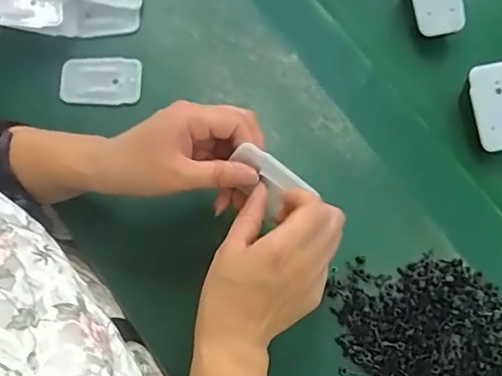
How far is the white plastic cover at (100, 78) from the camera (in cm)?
47.6
